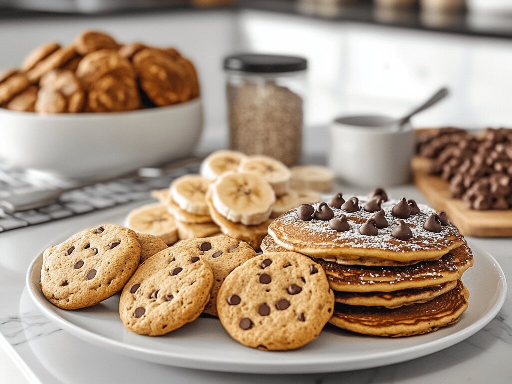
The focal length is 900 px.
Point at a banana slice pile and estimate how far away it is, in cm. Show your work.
Position in the image: (231, 198)
Opposite edges: (129, 221), (331, 177)
Size in the image = sqrt((331 - 129)^2 + (221 - 177)^2) = 207 px
True size: about 15.7 cm
Distance = focal length * true size / size in the image = 900 * 15.7 / 207 = 68.3 cm
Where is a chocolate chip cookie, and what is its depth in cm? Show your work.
Position in the image: (275, 301)
Opposite edges: (218, 311), (332, 292)
Size in the image = sqrt((332 - 218)^2 + (311 - 292)^2) = 116 px
True size: about 6.5 cm
Distance = focal length * true size / size in the image = 900 * 6.5 / 116 = 50.4 cm
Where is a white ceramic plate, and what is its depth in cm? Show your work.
Position in the image: (302, 360)
Opposite edges: (44, 314), (496, 314)
Size in the image = 496 - 44 = 452 px
True size: about 25.0 cm
Distance = focal length * true size / size in the image = 900 * 25.0 / 452 = 49.8 cm
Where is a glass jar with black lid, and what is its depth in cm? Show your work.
Position in the image: (266, 104)
Opposite edges: (260, 54), (273, 156)
Size in the image = sqrt((273 - 260)^2 + (156 - 54)^2) = 103 px
True size: about 10.1 cm
Distance = focal length * true size / size in the image = 900 * 10.1 / 103 = 88.3 cm
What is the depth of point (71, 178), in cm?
84.6
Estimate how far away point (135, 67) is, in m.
0.82
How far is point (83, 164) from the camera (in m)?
0.81
